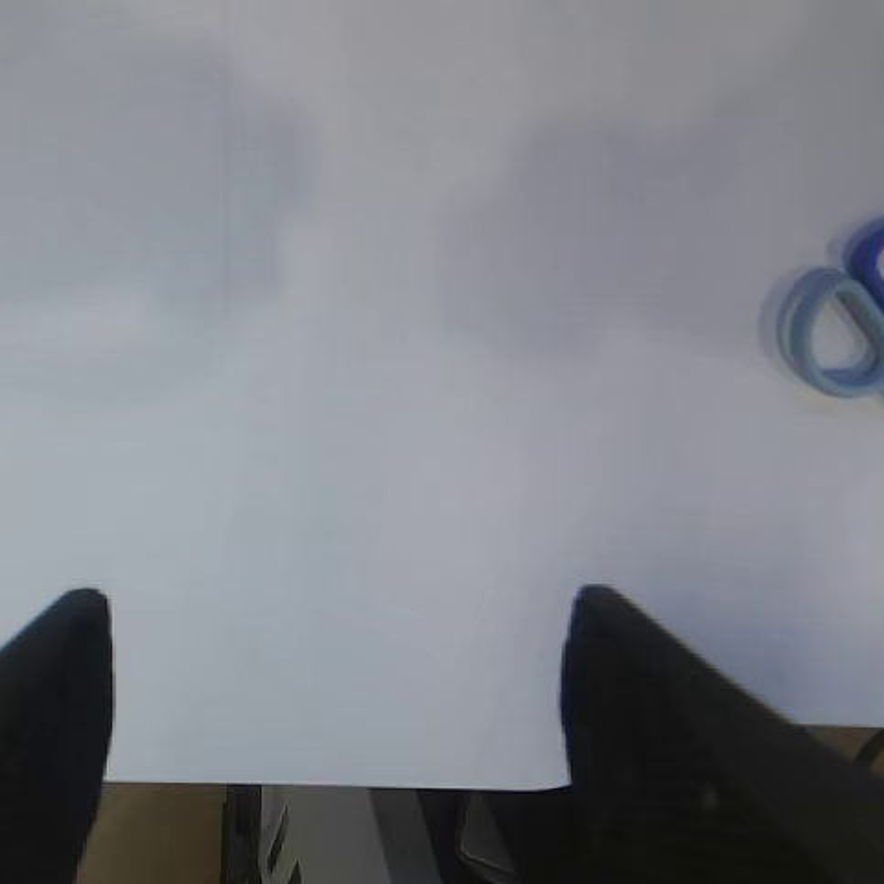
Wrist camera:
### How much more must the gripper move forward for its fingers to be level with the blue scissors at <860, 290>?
138 millimeters.

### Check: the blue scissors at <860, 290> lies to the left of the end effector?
Nope.

